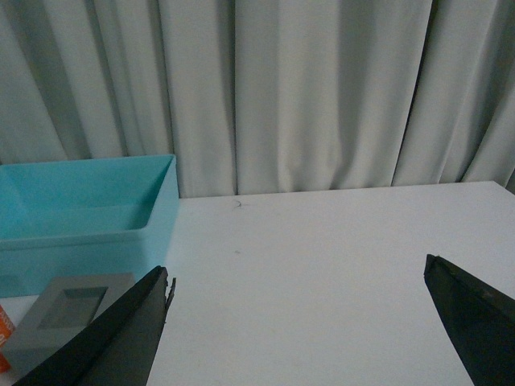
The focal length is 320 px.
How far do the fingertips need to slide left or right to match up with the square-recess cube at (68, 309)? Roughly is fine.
Left by 21 centimetres
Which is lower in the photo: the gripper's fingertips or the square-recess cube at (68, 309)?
The square-recess cube at (68, 309)
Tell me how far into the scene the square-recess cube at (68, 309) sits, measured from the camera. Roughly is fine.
Approximately 34 centimetres
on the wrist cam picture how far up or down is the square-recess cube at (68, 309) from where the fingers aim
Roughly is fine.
Down by 20 centimetres
